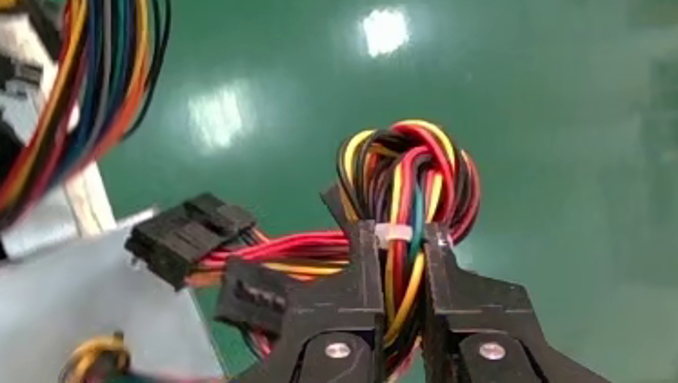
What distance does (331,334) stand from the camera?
117 mm

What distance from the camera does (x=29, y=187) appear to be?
22.1cm

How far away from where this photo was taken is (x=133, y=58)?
0.694 feet

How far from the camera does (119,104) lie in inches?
8.49
